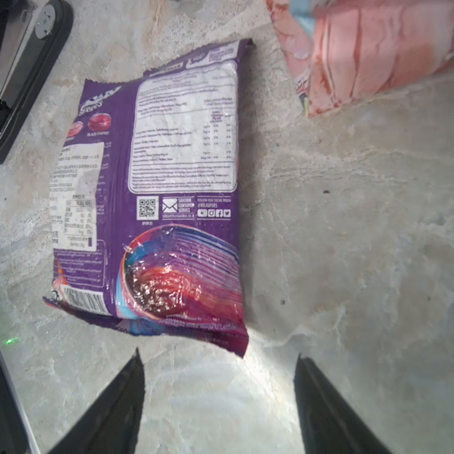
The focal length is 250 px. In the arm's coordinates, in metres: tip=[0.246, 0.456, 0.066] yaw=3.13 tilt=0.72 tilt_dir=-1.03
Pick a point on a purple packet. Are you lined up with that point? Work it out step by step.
Purple packet: pixel (145, 197)
Spot straight below the gripper: (247, 345)
Offset right in the image ≈ -0.048 m
Offset up in the image ≈ 0.069 m
Image right, in the arm's axes = (cos(yaw), sin(yaw)) = (cos(3.13), sin(3.13)) = (-1.000, 0.012)
Image up, in the arm's axes = (-sin(yaw), cos(yaw)) = (-0.012, -1.000)
Move = offset right · image right + offset up · image up = -0.048 · (-1.000, 0.012) + 0.069 · (-0.012, -1.000) = (0.047, -0.070) m
Target = tip + move = (0.246, 0.456) + (0.047, -0.070) = (0.293, 0.386) m
Length of the move = √(0.047² + (-0.070)²) = 0.084 m
Lined up (within 0.02 m)? 0.084 ≥ 0.02, so no
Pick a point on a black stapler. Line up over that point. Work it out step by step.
Black stapler: pixel (11, 41)
Spot straight below the gripper: (247, 345)
Offset right in the image ≈ -0.198 m
Offset up in the image ≈ 0.213 m
Image right, in the arm's axes = (cos(yaw), sin(yaw)) = (cos(3.13), sin(3.13)) = (-1.000, 0.012)
Image up, in the arm's axes = (-sin(yaw), cos(yaw)) = (-0.012, -1.000)
Move = offset right · image right + offset up · image up = -0.198 · (-1.000, 0.012) + 0.213 · (-0.012, -1.000) = (0.195, -0.215) m
Target = tip + move = (0.246, 0.456) + (0.195, -0.215) = (0.441, 0.241) m
Length of the move = √(0.195² + (-0.215)²) = 0.290 m
Already lined up (within 0.02 m)? 0.290 ≥ 0.02, so no
